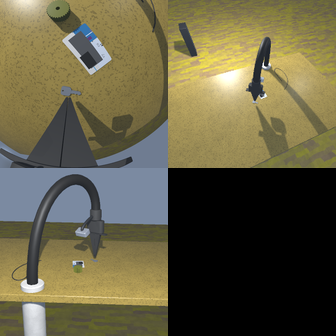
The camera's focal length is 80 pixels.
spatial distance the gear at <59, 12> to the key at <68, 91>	14.8 centimetres
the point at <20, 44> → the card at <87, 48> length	13.6 centimetres
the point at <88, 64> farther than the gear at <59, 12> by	6.3 centimetres
